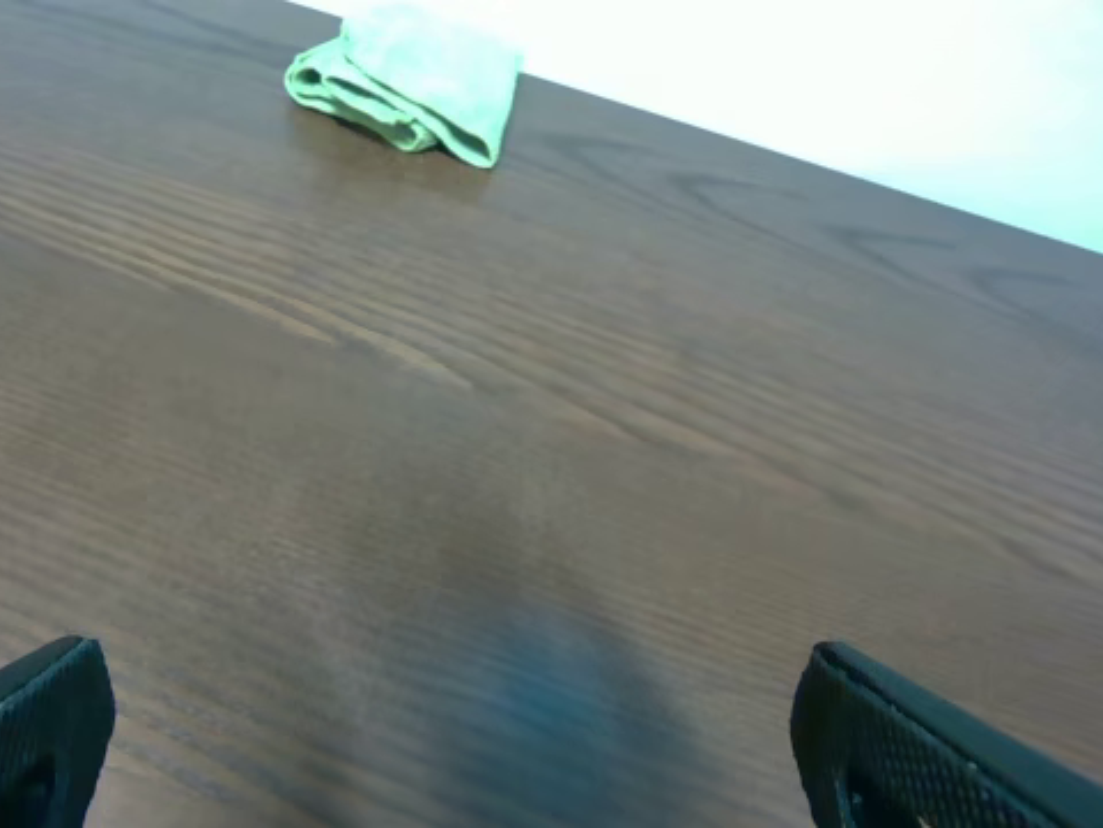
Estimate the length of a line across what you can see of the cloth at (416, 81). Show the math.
Physical span ≈ 12.1 cm
Edges: (318, 47), (509, 114)
Apparent span = √((509 - 318)² + (114 - 47)²) = 202 px
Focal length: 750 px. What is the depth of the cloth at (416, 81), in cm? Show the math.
Distance from the camera = focal length × physical span / apparent span = 750 × 12.1 / 202 = 44.9 cm
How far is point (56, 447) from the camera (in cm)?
26.1
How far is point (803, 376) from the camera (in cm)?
37.6
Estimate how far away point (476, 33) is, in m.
0.511
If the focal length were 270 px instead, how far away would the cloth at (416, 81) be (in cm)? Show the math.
Distance from the camera = focal length × physical span / apparent span = 270 × 12.1 / 202 = 16.2 cm
